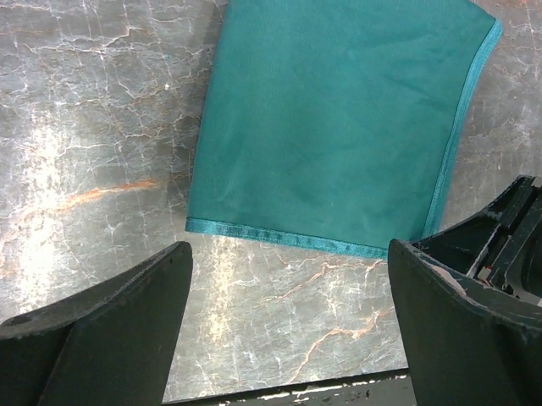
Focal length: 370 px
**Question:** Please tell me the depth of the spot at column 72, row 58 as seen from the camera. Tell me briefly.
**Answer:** Close to 22.1 cm.

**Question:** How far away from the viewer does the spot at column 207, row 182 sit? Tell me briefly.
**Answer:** Somewhere near 25.3 cm.

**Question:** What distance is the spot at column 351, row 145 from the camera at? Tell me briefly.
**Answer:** Looks like 30.0 cm.

